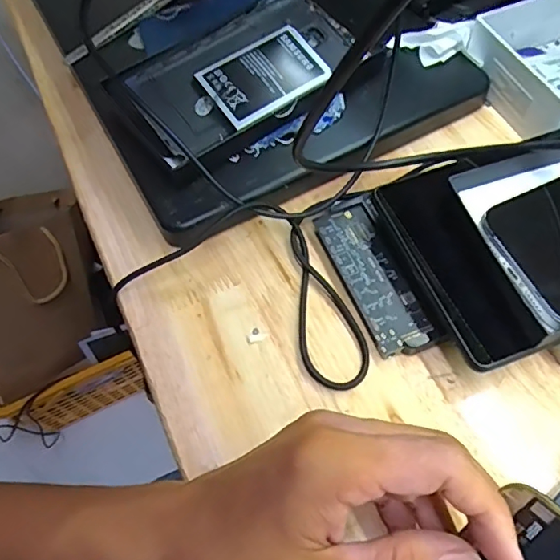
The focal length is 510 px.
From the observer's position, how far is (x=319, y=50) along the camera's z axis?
35.7cm

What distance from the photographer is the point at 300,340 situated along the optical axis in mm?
291

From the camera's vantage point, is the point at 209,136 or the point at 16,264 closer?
the point at 209,136

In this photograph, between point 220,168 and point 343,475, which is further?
point 220,168

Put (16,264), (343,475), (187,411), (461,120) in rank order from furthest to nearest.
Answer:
(16,264) → (461,120) → (187,411) → (343,475)

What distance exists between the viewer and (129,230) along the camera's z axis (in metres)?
0.34

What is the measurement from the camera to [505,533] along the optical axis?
175 mm

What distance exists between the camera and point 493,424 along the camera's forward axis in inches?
10.40

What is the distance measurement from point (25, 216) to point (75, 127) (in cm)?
47.6

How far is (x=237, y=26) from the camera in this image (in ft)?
1.18

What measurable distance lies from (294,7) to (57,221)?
0.58 metres

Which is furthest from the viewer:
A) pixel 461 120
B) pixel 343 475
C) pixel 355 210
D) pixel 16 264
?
pixel 16 264

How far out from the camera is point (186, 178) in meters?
0.32

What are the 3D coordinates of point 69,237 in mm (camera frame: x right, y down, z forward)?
(-324, -66, 791)

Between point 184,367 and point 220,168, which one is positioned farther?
point 220,168

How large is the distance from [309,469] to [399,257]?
0.533 feet

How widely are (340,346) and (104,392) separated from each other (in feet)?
2.63

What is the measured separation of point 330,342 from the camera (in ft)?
0.95

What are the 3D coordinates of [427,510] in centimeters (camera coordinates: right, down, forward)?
(6.2, 9.7, 21.6)

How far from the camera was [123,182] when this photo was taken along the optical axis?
36.6 centimetres

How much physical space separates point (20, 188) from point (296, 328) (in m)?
0.75

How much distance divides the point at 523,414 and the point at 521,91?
216 millimetres

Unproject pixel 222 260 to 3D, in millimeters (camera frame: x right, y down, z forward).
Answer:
(-36, -12, 323)
